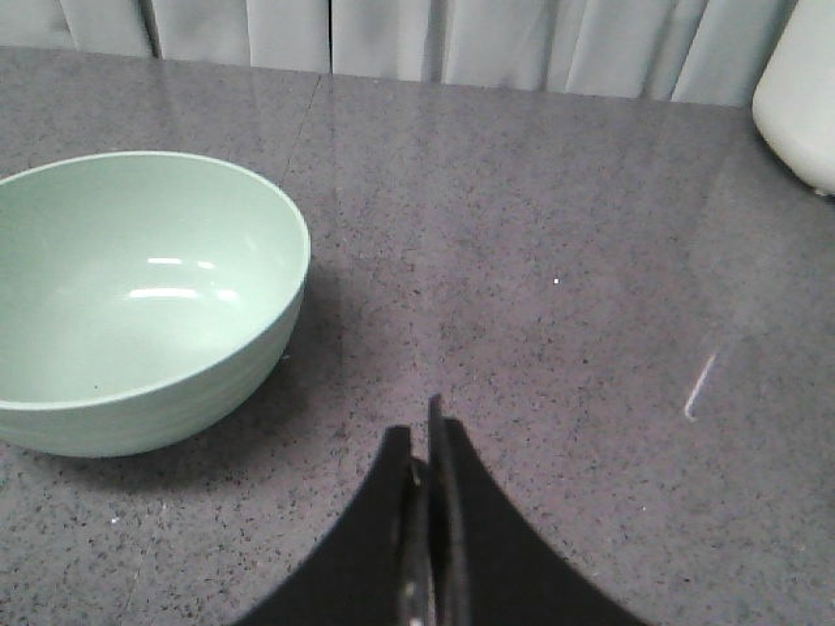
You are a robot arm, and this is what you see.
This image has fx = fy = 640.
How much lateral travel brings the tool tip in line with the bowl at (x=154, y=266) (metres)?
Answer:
left: 0.17 m
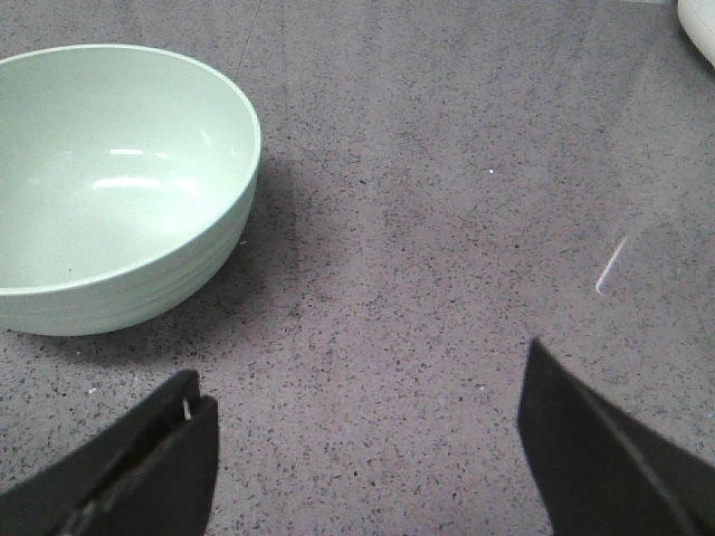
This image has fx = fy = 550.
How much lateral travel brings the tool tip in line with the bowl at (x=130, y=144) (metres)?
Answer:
left: 0.16 m
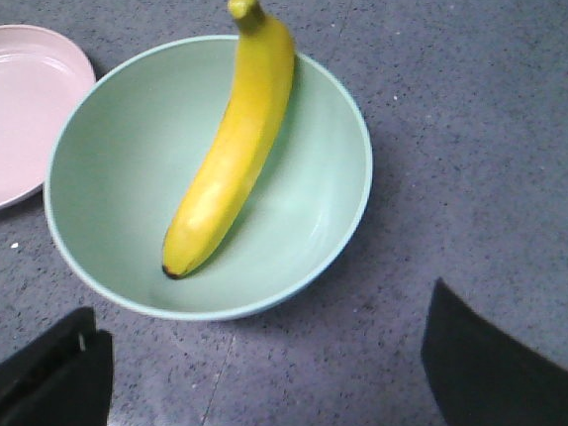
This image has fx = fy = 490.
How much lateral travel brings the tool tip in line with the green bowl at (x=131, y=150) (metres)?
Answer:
left: 0.09 m
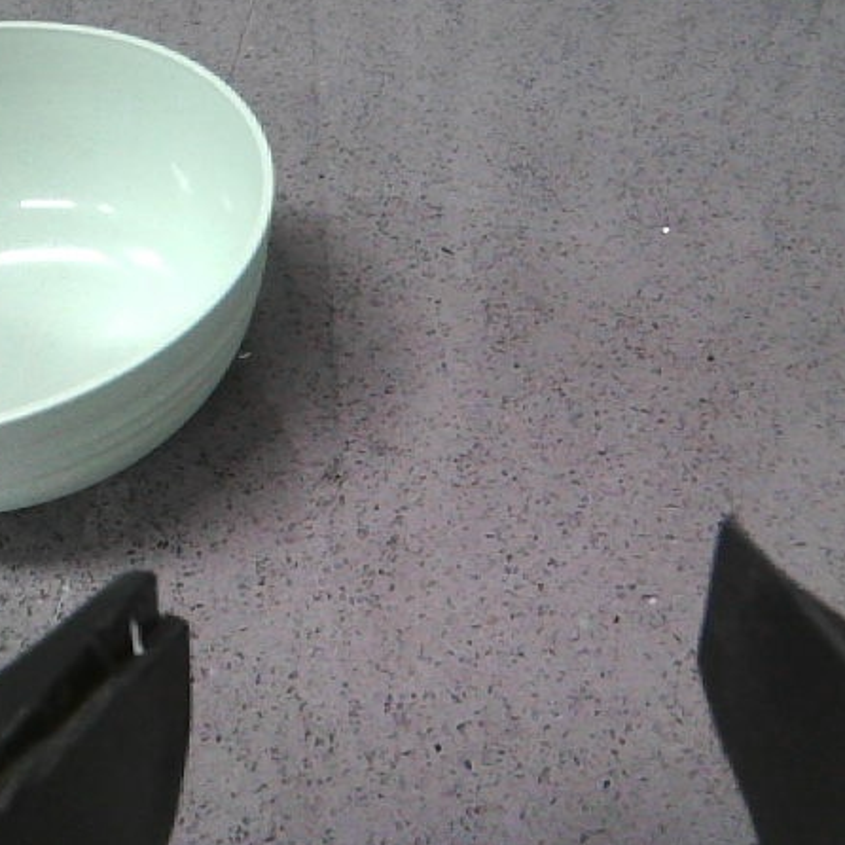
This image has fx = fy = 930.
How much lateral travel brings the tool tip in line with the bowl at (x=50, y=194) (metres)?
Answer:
left: 0.15 m
